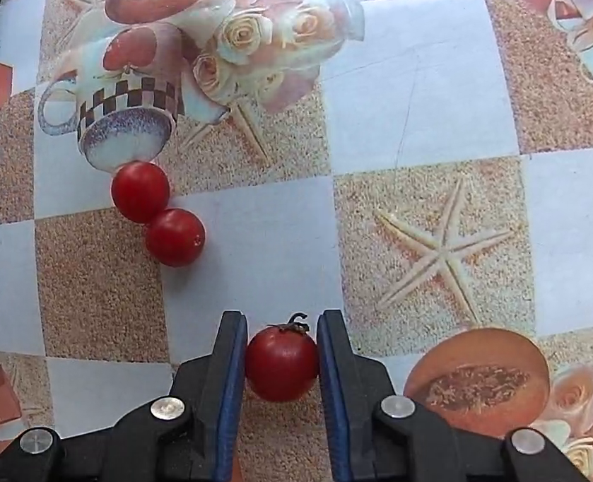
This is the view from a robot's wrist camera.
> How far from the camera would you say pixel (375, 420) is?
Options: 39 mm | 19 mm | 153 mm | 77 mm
77 mm
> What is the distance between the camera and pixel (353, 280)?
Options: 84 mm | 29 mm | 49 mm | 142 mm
142 mm
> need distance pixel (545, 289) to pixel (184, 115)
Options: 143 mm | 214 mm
143 mm
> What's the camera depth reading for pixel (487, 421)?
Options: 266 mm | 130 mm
130 mm
